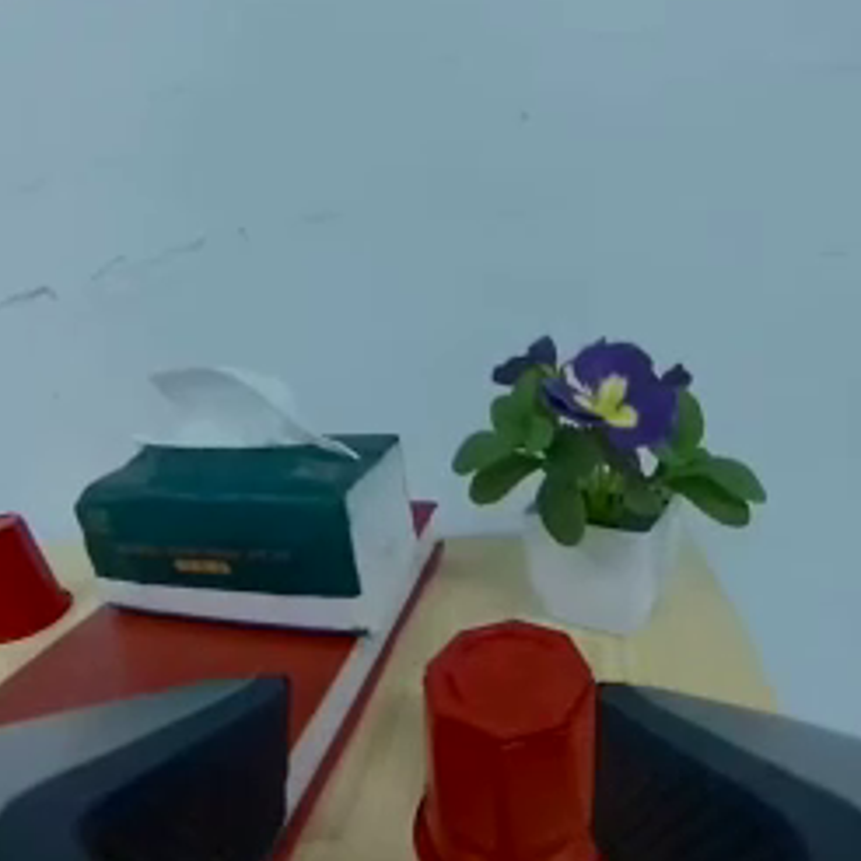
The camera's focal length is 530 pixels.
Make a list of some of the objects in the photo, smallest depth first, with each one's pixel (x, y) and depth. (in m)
- potted purple flower: [610, 439]; 0.200 m
- green tissue box: [306, 537]; 0.212 m

